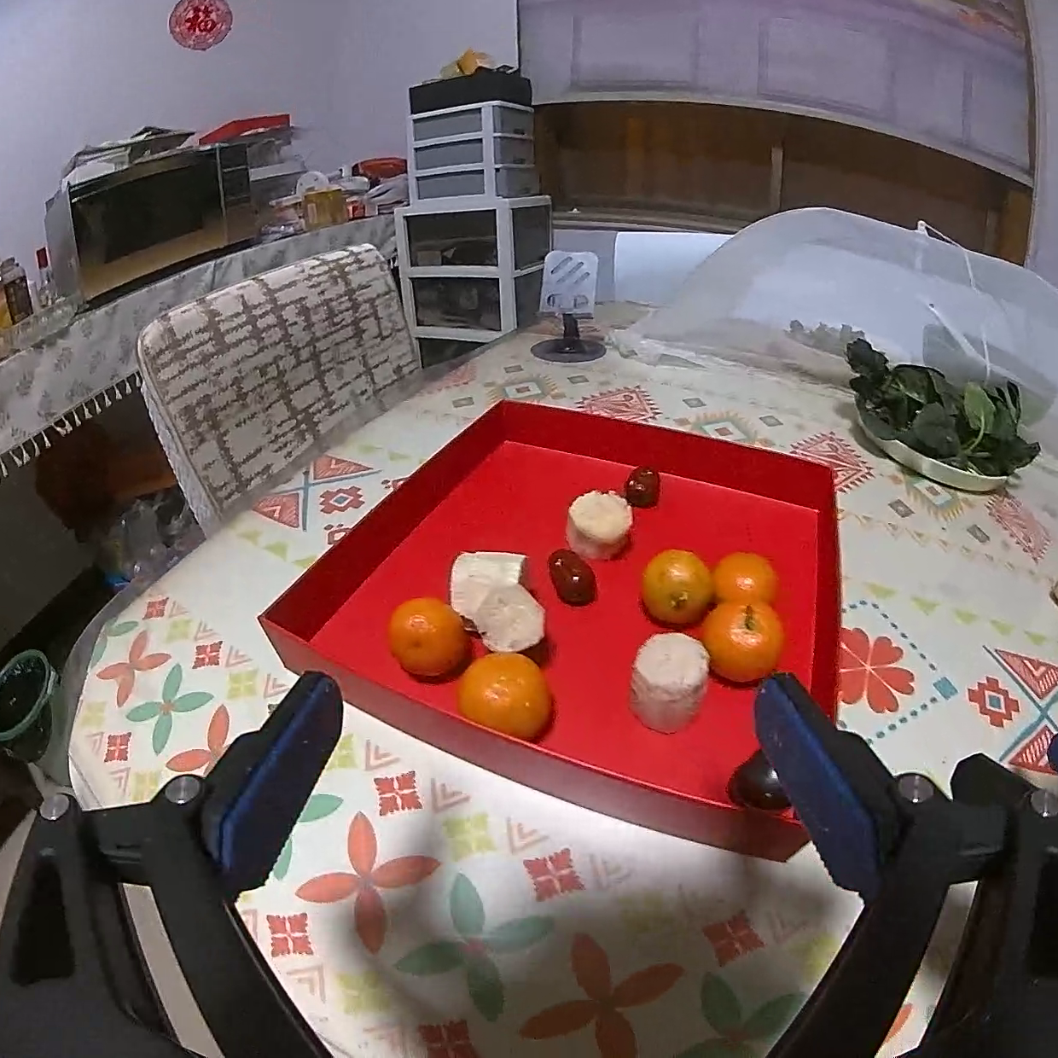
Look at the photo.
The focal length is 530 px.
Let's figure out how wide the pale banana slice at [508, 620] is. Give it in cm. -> 2.7 centimetres
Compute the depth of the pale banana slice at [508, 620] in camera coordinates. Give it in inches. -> 8.0 inches
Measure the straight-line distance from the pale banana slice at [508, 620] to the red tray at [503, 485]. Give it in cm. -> 14.7 centimetres
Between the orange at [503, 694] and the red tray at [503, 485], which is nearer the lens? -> the orange
